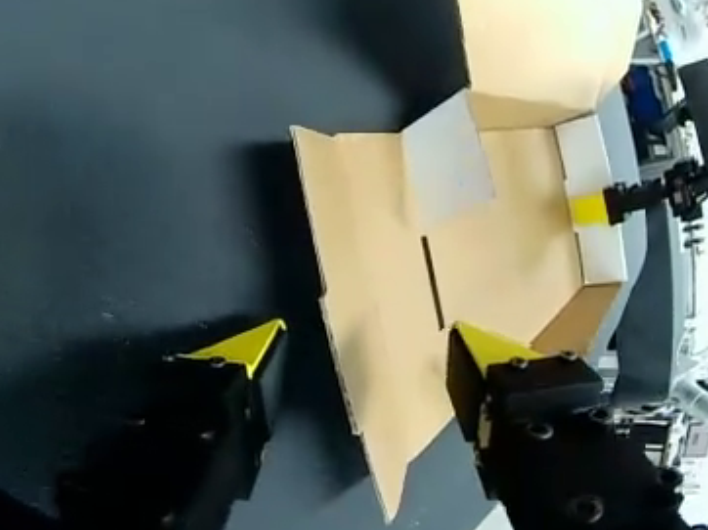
1. the spot at pixel (202, 32) or the spot at pixel (511, 67) nearer to camera
(1) the spot at pixel (202, 32)
(2) the spot at pixel (511, 67)
(1)
2. From the camera's point of view, how much farther is the cardboard box @ (491, 227) than the dark worktop @ (34, 71)?
(1) 29 cm
(2) 61 cm
(3) 14 cm
(3)
3. Can you measure the cardboard box @ (491, 227) to the dark worktop @ (34, 71)?
(1) 11 cm
(2) 15 cm
(3) 21 cm
(4) 8 cm
(3)
4. In this picture, how far from the camera is the spot at pixel (333, 497)?
(1) 14 cm
(2) 9 cm
(1)
